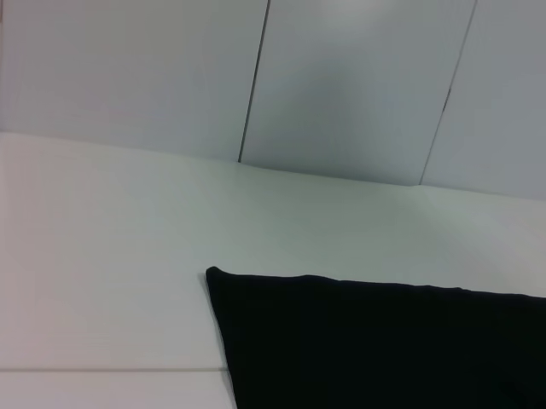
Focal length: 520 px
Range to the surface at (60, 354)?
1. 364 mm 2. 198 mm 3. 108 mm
1. 364 mm
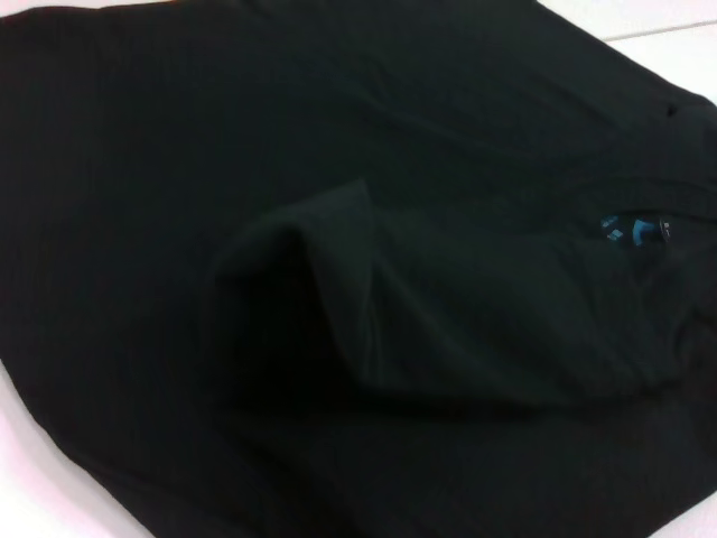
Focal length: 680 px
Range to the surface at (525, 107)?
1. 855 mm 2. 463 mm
2. 463 mm
